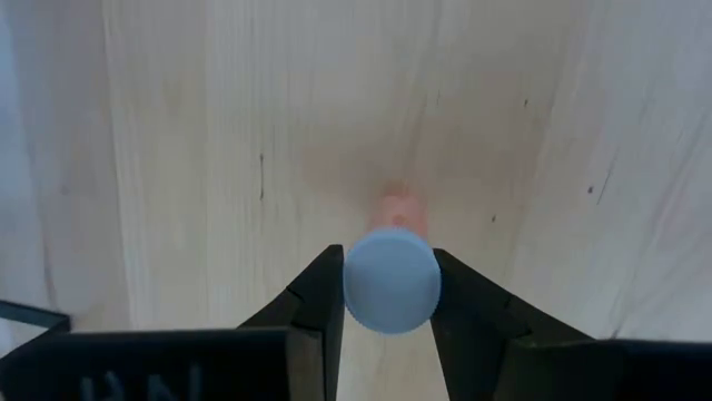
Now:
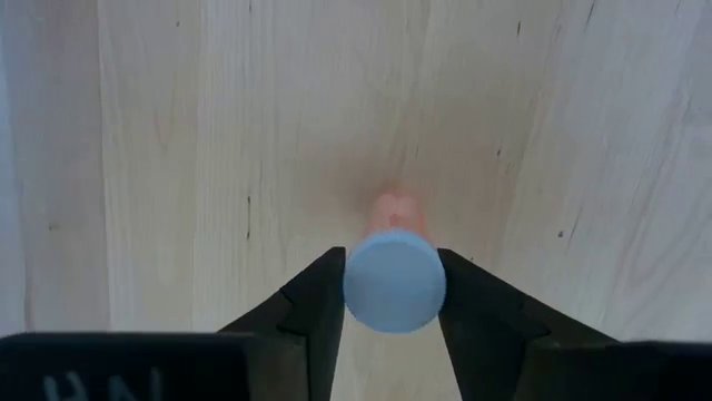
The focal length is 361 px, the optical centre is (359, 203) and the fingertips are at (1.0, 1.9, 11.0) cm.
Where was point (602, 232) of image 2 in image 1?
[636, 186]
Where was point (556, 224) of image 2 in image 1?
[586, 179]
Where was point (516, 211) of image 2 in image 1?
[543, 165]
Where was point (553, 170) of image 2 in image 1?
[585, 121]
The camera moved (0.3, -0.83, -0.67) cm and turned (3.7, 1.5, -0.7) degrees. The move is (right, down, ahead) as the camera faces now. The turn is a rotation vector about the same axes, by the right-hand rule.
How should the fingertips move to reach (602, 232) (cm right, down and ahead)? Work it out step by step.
Same point in image 1: (636, 186)
Lens distortion: small
Without the rotation = (636, 186) rotated by (-3.7, -1.5, 0.7) degrees = (621, 213)
Disparity in x = 621 - 602 = 19 px
Pixels from centre = 621 - 359 = 262 px
Depth = (focal length · move right - pixels from centre · move ahead) / disparity = (361 · 0.3 - 262 · (-0.67)) / 19 = (108.3 - (-175.54)) / 19 = 283.84 / 19 = 14.9 cm
Right of the camera = (x - centre x) · depth / focal length = (602 - 359) · 14.9 / 361 = 10.0 cm
Down from the camera = (y - centre y) · depth / focal length = (232 - 203) · 14.9 / 361 = 1.2 cm
From the fingertips = (right, down, depth) - fingertips = (10.0, 1.2, 14.9) - (1.0, 1.9, 11.0) = (9.0, -0.7, 3.9) cm
Between the fingers? no
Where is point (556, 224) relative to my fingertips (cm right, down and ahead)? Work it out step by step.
Same point in image 1: (586, 179)
Lens distortion: small
Without the rotation = (586, 179) rotated by (-3.7, -1.5, 0.7) degrees = (573, 205)
Disparity in y = 205 - 224 = -19 px
Pixels from centre = 205 - 203 = 2 px
Depth = (focal length · move down - pixels from centre · move ahead) / disparity = (361 · (-0.83) - 2 · (-0.67)) / (-19) = (-299.63 - (-1.34)) / (-19) = -298.29 / (-19) = 15.7 cm
Right of the camera = (x - centre x) · depth / focal length = (556 - 359) · 15.7 / 361 = 8.6 cm
Down from the camera = (y - centre y) · depth / focal length = (224 - 203) · 15.7 / 361 = 0.9 cm
From the fingertips = (right, down, depth) - fingertips = (8.6, 0.9, 15.7) - (1.0, 1.9, 11.0) = (7.6, -1.0, 4.7) cm
Between the fingers? no
